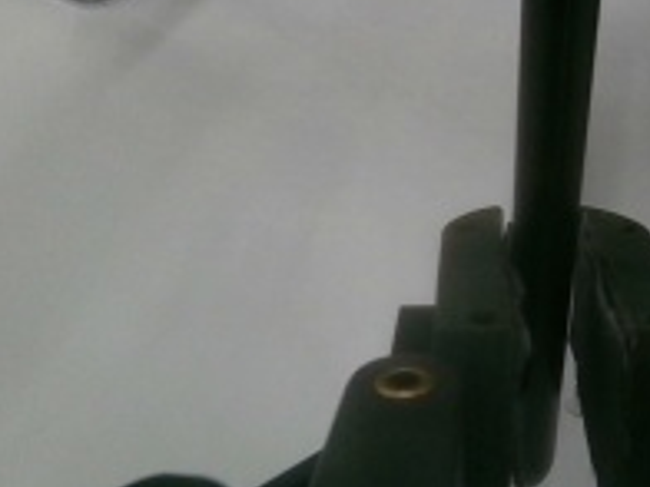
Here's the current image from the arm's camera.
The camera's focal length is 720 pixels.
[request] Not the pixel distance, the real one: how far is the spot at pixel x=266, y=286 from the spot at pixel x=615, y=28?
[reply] Around 0.180 m
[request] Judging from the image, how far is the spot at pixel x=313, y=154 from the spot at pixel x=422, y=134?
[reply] Around 0.035 m
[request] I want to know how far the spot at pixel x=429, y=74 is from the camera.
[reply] Around 0.240 m
